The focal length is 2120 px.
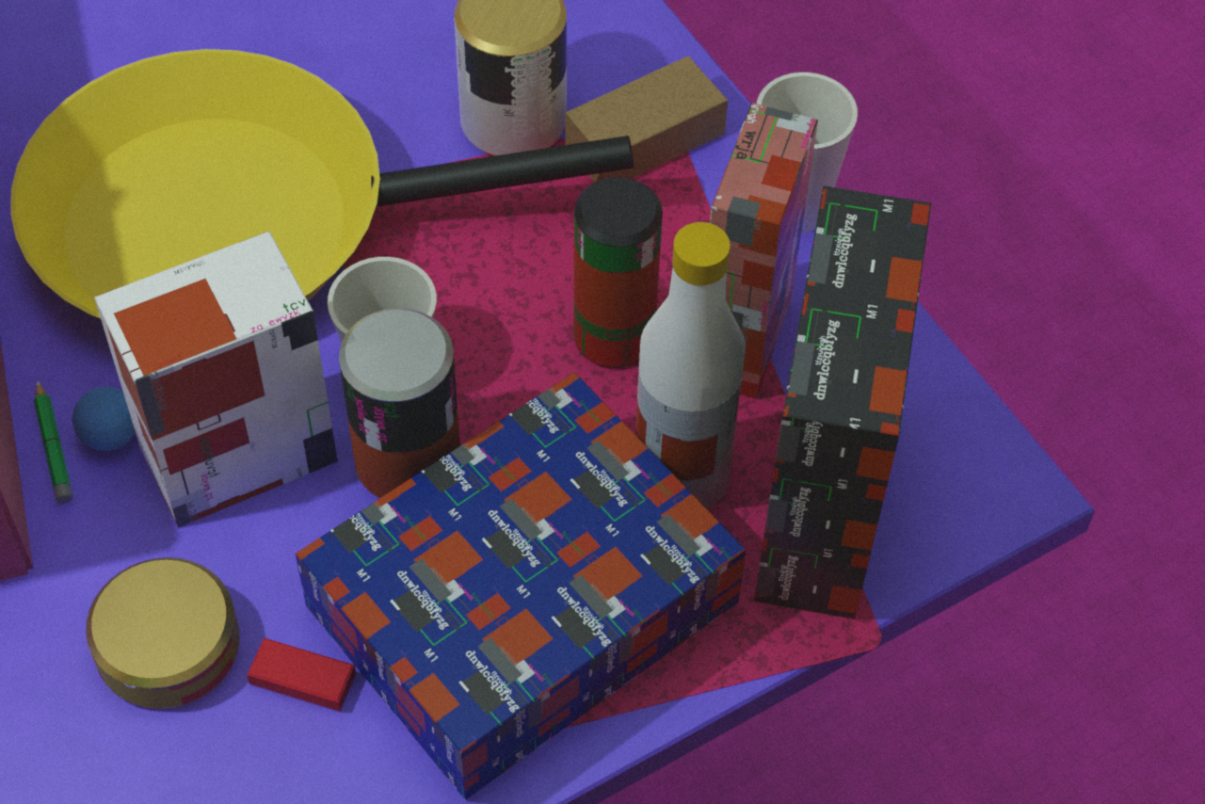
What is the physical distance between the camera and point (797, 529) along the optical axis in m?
1.20

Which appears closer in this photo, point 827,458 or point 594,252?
point 827,458

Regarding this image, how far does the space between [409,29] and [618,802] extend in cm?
90.6

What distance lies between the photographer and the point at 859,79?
2.67 meters

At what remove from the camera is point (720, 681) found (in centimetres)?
124.6

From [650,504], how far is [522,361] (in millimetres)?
178

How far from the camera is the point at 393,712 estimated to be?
48.37 inches

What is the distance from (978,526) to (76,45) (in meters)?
0.72

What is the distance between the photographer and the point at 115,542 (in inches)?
50.88

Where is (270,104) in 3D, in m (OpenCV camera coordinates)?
(-0.229, -0.205, 1.467)

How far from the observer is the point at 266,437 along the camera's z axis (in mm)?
1269

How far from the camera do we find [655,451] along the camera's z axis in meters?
1.26

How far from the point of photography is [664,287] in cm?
140.6

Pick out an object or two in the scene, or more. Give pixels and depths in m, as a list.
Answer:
- can (511, 72): 1.391 m
- pan (227, 172): 1.450 m

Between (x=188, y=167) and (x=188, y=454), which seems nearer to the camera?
(x=188, y=454)

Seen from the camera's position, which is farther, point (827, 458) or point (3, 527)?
point (3, 527)

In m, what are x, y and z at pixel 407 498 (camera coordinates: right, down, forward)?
(-0.114, 0.056, 1.237)

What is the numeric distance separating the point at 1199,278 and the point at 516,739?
1.55 metres
